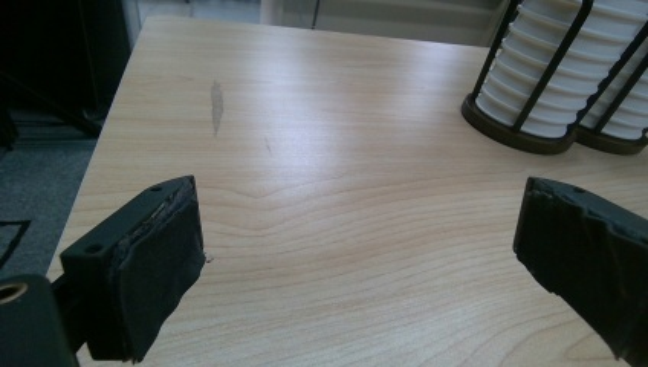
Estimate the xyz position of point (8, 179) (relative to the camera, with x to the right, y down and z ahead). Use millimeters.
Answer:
(-974, -13, 1016)

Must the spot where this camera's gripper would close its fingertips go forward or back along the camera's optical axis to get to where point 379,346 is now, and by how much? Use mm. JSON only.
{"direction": "forward", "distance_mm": 28}

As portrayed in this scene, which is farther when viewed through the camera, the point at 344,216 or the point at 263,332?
the point at 344,216

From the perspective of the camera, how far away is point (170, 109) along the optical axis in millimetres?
254

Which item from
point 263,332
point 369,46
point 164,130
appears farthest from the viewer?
point 369,46

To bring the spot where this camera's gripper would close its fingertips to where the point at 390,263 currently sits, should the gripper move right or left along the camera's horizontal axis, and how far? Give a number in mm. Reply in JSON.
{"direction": "right", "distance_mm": 25}

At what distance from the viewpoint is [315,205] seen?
0.652 ft

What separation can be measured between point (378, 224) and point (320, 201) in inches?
1.47

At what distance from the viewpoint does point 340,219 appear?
19.3 cm

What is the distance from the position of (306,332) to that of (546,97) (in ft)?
0.88

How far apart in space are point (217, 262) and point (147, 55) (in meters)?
0.26

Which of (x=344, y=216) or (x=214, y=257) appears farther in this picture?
(x=344, y=216)

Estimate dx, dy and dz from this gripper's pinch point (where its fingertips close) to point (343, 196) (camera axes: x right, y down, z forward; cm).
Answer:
(0.2, 0.6, 9.7)

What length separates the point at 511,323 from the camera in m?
0.16

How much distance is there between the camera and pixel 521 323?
157 millimetres

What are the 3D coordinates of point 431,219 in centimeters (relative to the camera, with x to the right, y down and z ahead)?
(6.6, 2.2, 20.5)

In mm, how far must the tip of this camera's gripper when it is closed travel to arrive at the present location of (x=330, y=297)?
66

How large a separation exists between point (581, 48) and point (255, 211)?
0.27m

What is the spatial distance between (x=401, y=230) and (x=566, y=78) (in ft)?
0.64

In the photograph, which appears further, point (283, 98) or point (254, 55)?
point (254, 55)

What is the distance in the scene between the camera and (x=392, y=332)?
0.14 m

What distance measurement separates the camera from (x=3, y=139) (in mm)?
1115

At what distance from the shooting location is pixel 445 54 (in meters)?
0.49

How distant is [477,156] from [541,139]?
7.0cm

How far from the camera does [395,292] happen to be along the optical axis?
16.1cm

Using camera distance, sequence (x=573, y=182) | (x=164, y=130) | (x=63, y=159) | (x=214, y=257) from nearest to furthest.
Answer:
(x=214, y=257) < (x=164, y=130) < (x=573, y=182) < (x=63, y=159)

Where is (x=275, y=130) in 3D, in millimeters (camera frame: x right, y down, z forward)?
(-37, -41, 254)
